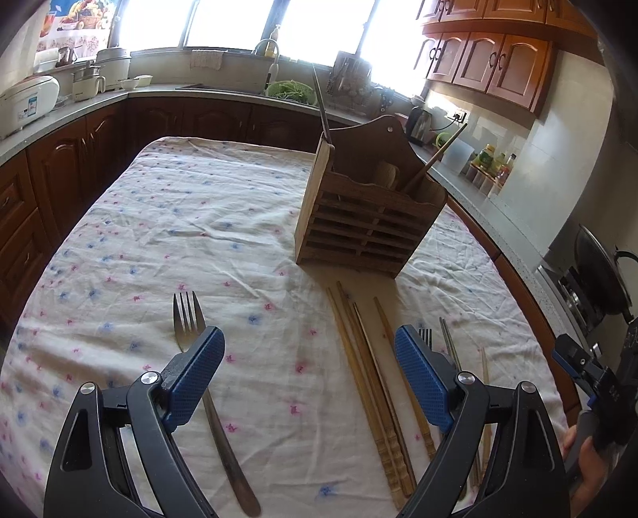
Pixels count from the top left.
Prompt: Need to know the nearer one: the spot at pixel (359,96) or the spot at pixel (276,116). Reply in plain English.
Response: Looking at the spot at pixel (359,96) and the spot at pixel (276,116), what sits nearer the lens is the spot at pixel (276,116).

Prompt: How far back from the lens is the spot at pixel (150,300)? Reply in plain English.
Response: The distance from the camera to the spot at pixel (150,300) comes out to 0.194 m.

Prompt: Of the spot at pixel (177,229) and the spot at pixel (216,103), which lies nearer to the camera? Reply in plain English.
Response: In this photo, of the spot at pixel (177,229) and the spot at pixel (216,103), the one closer to the camera is the spot at pixel (177,229).

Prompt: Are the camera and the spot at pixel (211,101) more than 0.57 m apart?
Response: Yep.

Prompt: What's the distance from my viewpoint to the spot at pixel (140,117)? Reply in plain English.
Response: In camera coordinates, the spot at pixel (140,117) has a depth of 0.909 m.

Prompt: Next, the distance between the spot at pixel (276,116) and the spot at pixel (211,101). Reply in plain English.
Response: The distance of the spot at pixel (276,116) from the spot at pixel (211,101) is about 0.339 m.

